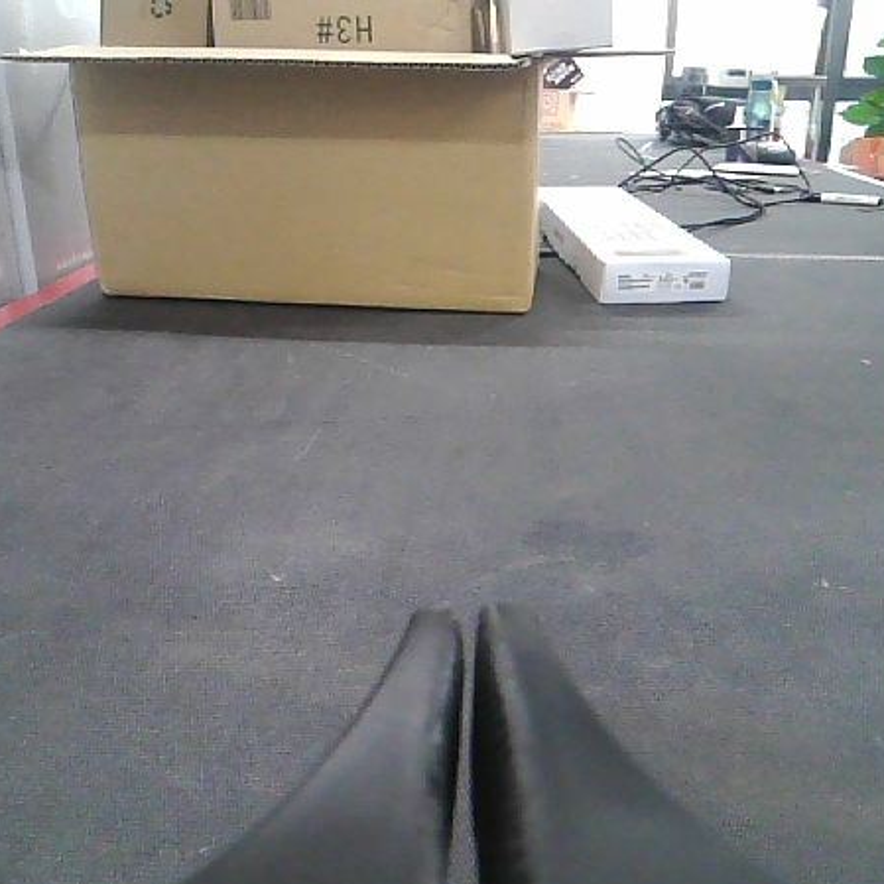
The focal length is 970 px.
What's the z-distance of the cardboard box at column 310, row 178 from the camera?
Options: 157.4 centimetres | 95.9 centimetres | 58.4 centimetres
95.9 centimetres
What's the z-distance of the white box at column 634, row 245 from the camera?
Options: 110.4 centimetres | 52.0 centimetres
110.4 centimetres
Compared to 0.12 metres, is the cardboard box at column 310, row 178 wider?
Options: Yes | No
Yes
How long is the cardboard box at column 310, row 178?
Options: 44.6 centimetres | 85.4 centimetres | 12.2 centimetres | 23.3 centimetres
44.6 centimetres
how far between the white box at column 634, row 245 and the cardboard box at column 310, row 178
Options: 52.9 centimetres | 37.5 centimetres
37.5 centimetres
